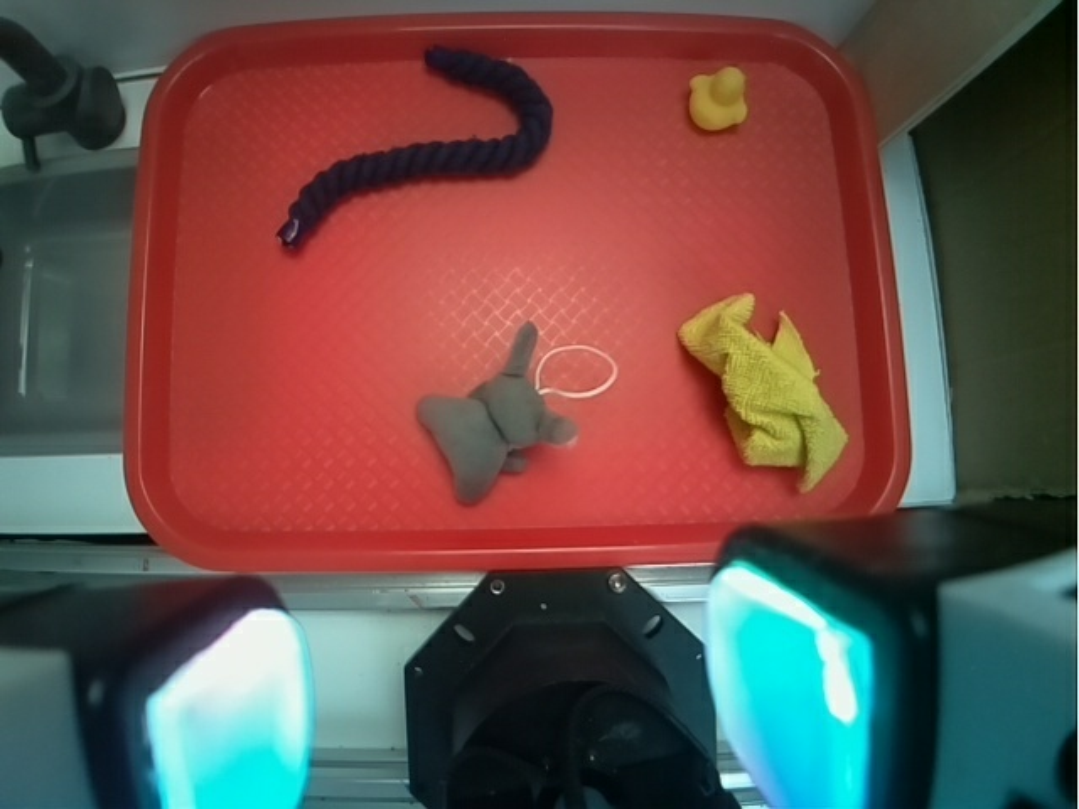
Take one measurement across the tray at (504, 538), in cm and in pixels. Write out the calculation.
True span ~ 40.1 cm
Edges: (131, 301), (893, 279)
Span in the image = sqrt((893 - 131)**2 + (301 - 279)**2) = 762 px
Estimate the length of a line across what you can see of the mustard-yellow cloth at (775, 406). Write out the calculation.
True span ~ 10.5 cm
Edges: (721, 301), (816, 484)
Span in the image = sqrt((816 - 721)**2 + (484 - 301)**2) = 206 px
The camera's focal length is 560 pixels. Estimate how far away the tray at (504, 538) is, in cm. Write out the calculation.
Depth = focal length * true span / span in the image = 560 * 40.1 / 762 = 29.5 cm
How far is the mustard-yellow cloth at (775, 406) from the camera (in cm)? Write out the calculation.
Depth = focal length * true span / span in the image = 560 * 10.5 / 206 = 28.5 cm
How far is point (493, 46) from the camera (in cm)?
29.9
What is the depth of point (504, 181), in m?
0.295
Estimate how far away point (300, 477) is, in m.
0.280
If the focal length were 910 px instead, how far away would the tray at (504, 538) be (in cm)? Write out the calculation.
Depth = focal length * true span / span in the image = 910 * 40.1 / 762 = 47.9 cm
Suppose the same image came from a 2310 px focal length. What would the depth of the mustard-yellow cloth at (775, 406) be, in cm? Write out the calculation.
Depth = focal length * true span / span in the image = 2310 * 10.5 / 206 = 117.7 cm
